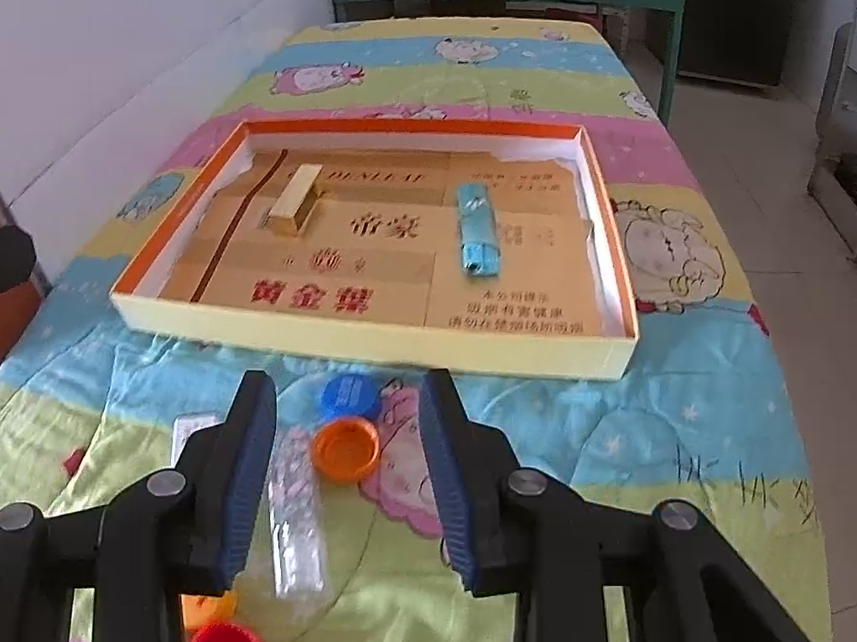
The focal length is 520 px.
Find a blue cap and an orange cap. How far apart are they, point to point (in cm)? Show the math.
Blue cap: pixel (350, 396), depth ≈ 24.6 cm
Orange cap: pixel (346, 450), depth ≈ 23.0 cm
Difference in the image plane ≈ 2.3 cm
Depth difference = 24.6 - 23.0 = 1.6 cm
Distance = √(difference in the image plane² + depth difference²) = √(2.3² + 1.6²) = 2.8 cm
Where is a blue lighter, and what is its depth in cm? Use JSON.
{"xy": [475, 230], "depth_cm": 32.7}
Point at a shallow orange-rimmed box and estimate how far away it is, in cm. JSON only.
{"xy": [555, 264], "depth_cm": 31.2}
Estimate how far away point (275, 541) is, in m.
0.189
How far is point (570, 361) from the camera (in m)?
0.239
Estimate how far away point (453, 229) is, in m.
0.345
